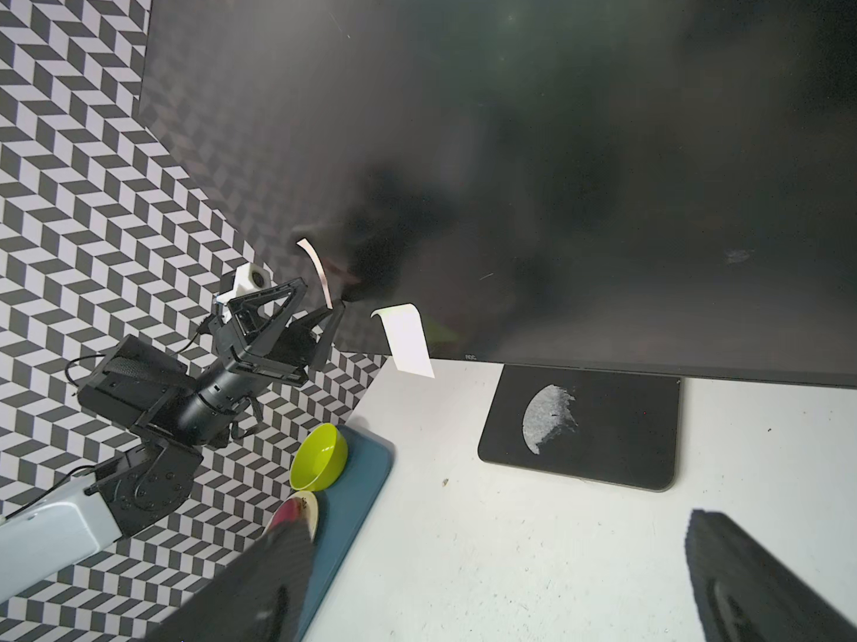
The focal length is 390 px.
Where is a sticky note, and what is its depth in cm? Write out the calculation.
Position in the image: (399, 317)
Edges: (393, 306), (409, 372)
Size in the image = √((409 - 393)² + (372 - 306)²) = 68 px
True size ≈ 6.5 cm
Depth = focal length · true size / size in the image = 390 · 6.5 / 68 = 37.3 cm
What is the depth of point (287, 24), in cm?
22.3
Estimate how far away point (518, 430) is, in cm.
50.0
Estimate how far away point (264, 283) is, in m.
0.404
